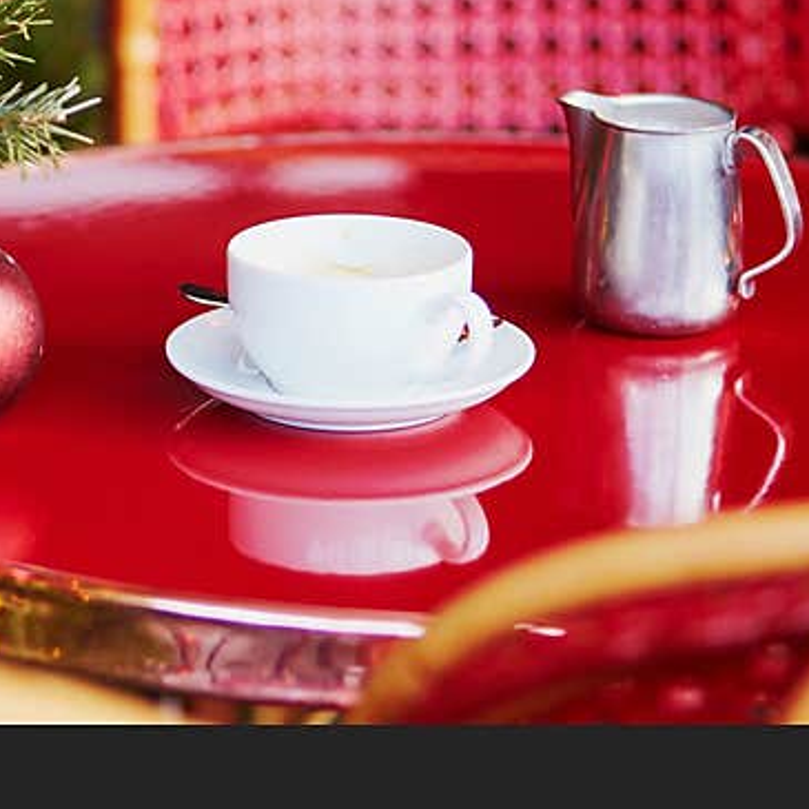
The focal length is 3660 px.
In reality, the white coffee cup is 0.1 m wide.
As far as I can tell, the white coffee cup is 1.4 m from the camera.
A grasp on the metal milk jug requires a jaw opening of about 0.1 m.
